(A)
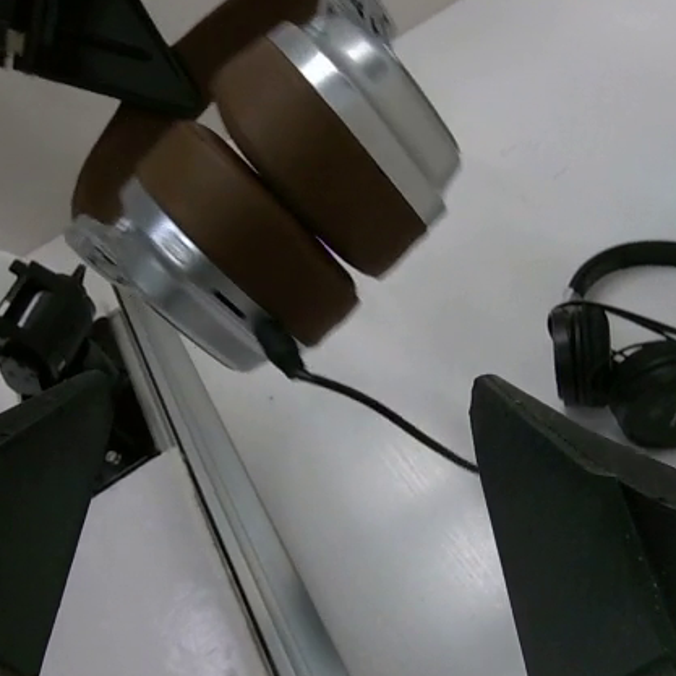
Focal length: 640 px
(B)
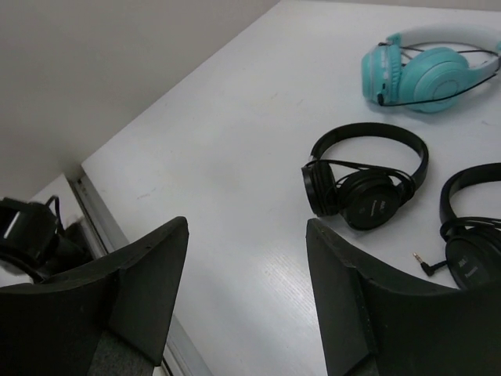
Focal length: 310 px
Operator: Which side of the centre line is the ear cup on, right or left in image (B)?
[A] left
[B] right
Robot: B
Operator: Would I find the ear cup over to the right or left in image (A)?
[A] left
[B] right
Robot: A
